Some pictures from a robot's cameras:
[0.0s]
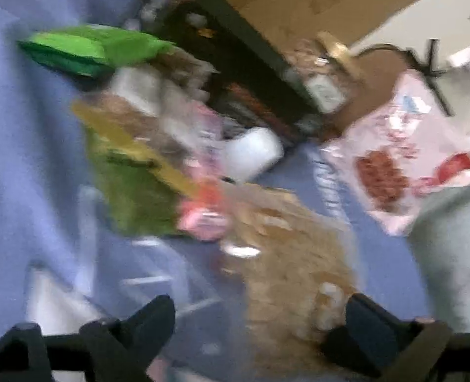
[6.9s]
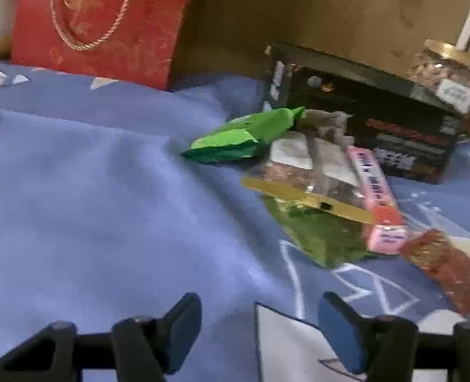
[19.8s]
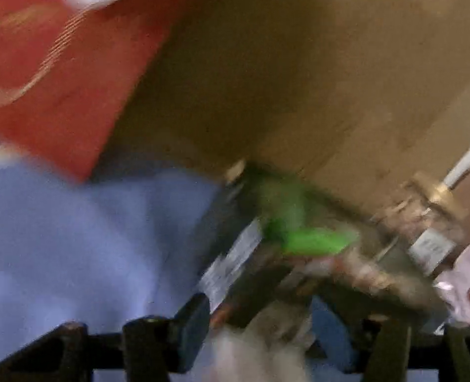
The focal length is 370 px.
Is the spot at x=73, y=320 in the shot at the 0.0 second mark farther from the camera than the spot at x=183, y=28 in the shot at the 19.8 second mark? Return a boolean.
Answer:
false
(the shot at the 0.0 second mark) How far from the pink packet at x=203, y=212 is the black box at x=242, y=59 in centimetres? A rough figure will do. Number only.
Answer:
13
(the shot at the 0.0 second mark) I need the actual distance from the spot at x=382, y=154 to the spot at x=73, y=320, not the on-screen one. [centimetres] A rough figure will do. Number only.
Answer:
57
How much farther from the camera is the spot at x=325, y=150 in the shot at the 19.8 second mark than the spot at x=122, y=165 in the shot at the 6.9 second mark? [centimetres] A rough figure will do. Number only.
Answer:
18
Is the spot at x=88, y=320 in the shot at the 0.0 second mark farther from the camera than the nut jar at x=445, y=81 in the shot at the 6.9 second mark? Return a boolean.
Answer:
false
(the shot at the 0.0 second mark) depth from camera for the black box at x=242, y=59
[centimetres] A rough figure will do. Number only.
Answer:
27
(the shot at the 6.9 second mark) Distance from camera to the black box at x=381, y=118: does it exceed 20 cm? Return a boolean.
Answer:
true
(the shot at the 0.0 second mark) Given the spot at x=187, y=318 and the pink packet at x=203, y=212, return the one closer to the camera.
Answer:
spot at x=187, y=318
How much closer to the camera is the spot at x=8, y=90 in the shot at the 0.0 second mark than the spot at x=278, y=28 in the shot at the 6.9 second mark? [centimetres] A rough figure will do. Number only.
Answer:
32
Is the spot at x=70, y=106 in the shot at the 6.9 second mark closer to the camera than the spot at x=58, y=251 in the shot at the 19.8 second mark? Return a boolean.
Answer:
false
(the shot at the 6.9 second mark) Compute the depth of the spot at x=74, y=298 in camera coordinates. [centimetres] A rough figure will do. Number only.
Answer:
16
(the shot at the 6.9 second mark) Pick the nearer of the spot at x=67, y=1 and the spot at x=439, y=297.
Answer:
spot at x=439, y=297
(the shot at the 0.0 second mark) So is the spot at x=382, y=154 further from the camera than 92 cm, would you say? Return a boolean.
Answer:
false
